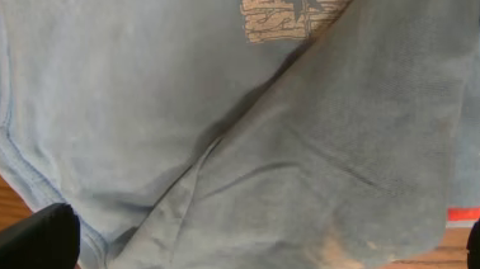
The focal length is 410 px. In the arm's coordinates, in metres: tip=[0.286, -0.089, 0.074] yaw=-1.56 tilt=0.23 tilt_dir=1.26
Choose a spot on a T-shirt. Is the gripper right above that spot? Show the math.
T-shirt: at (328, 50)
Going straight down, the gripper lands at: (313, 108)
Offset right in the image ~ 0.004 m
Offset up in the image ~ 0.021 m
Image right, in the arm's axes = (cos(yaw), sin(yaw)) = (cos(-1.56), sin(-1.56)) = (0.011, -1.000)
Image up, in the arm's axes = (-sin(yaw), cos(yaw)) = (1.000, 0.011)
Move = offset right * image right + offset up * image up = 0.004 * (0.011, -1.000) + 0.021 * (1.000, 0.011) = (0.021, -0.004) m
New position = tip + move = (0.286, -0.089) + (0.021, -0.004) = (0.307, -0.093) m
Length of the move = sqrt(0.021**2 + (-0.004)**2) = 0.021 m
Lined up (within 0.02 m)? 0.021 >= 0.02, so no
